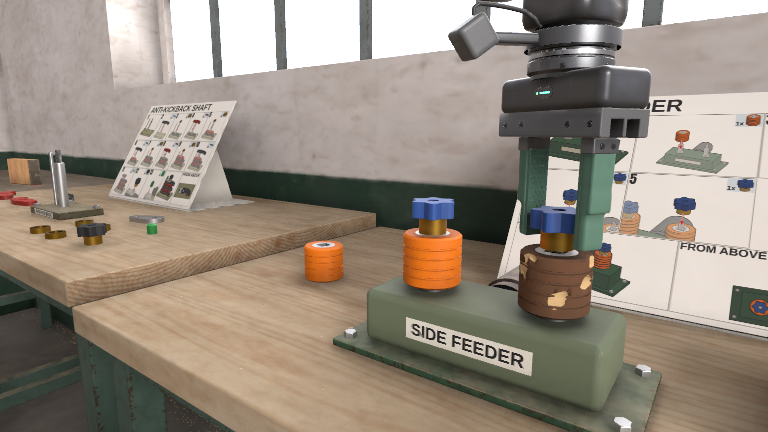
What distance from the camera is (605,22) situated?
332 mm

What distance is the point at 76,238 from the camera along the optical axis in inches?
32.34

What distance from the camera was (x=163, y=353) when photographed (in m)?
0.458

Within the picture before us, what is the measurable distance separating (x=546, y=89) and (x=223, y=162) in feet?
4.159

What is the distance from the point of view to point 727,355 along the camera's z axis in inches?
17.92

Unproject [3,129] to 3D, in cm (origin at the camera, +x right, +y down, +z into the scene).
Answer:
(-211.7, -48.1, 257.6)

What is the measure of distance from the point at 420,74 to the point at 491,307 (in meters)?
0.691

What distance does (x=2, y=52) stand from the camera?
8.234 ft

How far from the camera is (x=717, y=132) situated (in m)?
0.582

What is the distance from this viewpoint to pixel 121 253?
2.362ft

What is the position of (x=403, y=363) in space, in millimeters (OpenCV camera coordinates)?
(18, 135, 424)

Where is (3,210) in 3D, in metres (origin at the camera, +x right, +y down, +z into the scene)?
(-0.917, -0.013, 1.116)

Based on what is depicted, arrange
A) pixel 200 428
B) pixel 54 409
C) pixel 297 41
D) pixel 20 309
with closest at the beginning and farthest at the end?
pixel 297 41
pixel 200 428
pixel 54 409
pixel 20 309

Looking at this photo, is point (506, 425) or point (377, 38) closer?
point (506, 425)

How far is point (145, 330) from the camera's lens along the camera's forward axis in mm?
511

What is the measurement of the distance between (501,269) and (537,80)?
35.7 centimetres

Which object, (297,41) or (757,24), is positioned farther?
(297,41)

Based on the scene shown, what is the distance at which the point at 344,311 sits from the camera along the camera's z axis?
1.857 feet

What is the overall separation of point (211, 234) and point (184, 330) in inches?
14.55

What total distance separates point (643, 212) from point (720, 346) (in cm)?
18.2

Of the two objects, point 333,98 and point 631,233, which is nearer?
point 631,233

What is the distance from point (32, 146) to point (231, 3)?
1.560 m

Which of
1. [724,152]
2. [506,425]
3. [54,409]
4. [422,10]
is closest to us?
[506,425]
